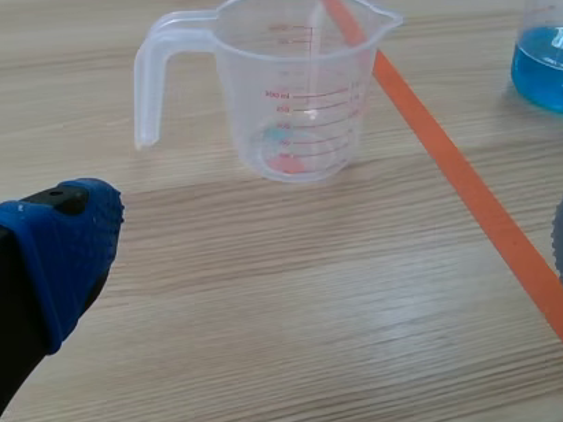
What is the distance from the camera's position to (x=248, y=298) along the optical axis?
0.826 feet

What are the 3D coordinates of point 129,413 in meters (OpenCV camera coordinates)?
(-0.059, 0.079, 0.210)

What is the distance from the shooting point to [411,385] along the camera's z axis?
0.714ft

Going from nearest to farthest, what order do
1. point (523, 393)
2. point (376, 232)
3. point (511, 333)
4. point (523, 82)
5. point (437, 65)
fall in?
1. point (523, 393)
2. point (511, 333)
3. point (376, 232)
4. point (523, 82)
5. point (437, 65)

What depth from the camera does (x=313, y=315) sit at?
0.800 ft

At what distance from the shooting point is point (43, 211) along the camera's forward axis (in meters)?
0.09

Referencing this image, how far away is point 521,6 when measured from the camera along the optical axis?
51.1cm

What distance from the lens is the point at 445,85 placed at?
0.40 meters

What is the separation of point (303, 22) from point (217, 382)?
0.690 ft

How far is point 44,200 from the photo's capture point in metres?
0.09

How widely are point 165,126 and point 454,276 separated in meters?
0.21

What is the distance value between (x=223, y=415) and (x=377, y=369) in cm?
6.5

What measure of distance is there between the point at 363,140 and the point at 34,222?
11.05 inches

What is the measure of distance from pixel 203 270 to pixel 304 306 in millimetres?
54

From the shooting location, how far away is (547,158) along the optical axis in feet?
1.09

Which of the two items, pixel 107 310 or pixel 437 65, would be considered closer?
pixel 107 310

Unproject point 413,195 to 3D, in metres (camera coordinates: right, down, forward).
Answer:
(0.075, -0.009, 0.305)

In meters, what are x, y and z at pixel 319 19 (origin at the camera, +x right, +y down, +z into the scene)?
(0.023, -0.112, 0.315)

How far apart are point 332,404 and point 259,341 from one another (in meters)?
0.04

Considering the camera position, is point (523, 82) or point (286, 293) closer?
point (286, 293)

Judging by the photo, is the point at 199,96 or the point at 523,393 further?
the point at 199,96

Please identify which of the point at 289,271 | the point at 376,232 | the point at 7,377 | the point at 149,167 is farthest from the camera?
the point at 149,167

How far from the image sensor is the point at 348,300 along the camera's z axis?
250 millimetres
